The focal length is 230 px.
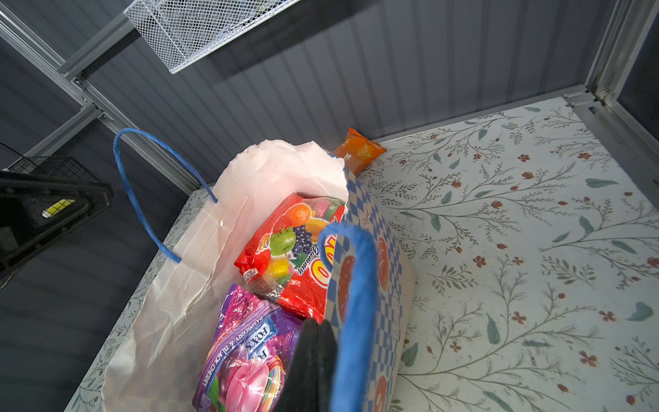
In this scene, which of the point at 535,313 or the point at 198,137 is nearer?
the point at 535,313

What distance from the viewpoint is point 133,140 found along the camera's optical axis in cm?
77.7

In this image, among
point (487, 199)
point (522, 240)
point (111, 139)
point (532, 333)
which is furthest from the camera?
point (111, 139)

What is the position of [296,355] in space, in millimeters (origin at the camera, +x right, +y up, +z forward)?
(-7, -47, 74)

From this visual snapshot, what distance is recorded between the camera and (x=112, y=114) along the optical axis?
0.720m

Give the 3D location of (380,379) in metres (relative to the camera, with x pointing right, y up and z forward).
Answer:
(0.049, -0.131, 0.181)

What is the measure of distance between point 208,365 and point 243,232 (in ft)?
0.446

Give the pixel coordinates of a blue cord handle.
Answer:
(356,285)

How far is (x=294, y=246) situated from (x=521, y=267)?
32.7 centimetres

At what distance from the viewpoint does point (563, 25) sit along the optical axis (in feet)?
1.364

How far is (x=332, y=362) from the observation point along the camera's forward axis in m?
0.070

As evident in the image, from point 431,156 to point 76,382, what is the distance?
40.68 inches

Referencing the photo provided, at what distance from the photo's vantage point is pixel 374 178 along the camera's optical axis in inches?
21.64

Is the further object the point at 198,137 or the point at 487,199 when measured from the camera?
the point at 198,137

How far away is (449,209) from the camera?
1.391 feet

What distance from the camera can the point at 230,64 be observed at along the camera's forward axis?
1.860ft

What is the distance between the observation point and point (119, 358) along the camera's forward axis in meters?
0.207

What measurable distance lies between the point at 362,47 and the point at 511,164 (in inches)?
14.29
